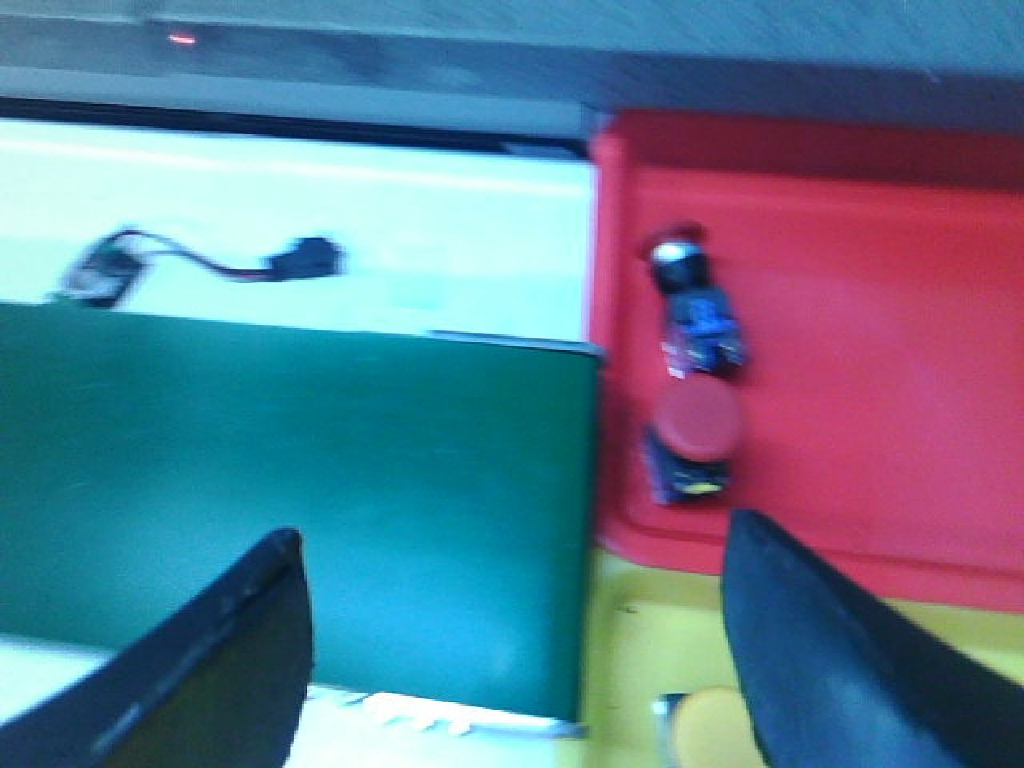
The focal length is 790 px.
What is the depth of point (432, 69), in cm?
41.2
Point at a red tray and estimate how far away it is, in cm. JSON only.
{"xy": [866, 247], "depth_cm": 43.5}
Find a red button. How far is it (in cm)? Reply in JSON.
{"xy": [698, 416], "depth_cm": 32.3}
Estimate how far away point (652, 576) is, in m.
0.352
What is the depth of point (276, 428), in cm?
33.9
